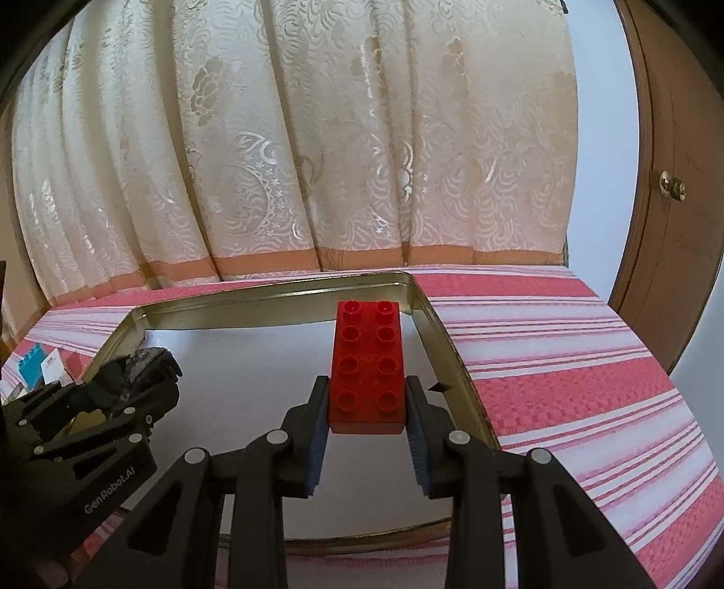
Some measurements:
Checking: how far is the spot at pixel (456, 458) from my camera right now?
(A) 0.034 m
(B) 0.069 m
B
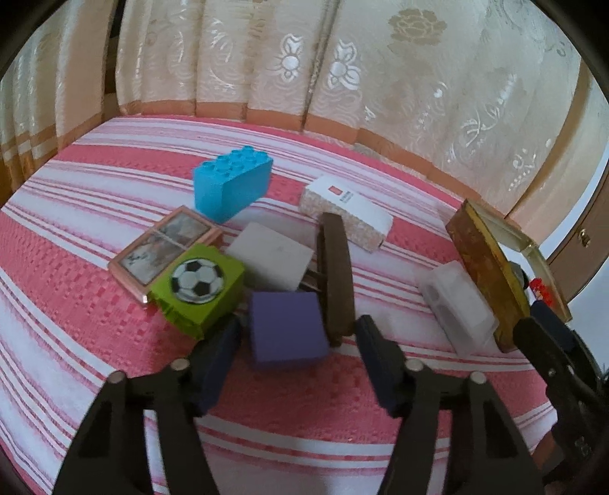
Checking: how far is the spot at pixel (155, 85) from my camera right now?
(A) 0.111 m
(B) 0.408 m
(C) 0.172 m
(D) 0.265 m
D
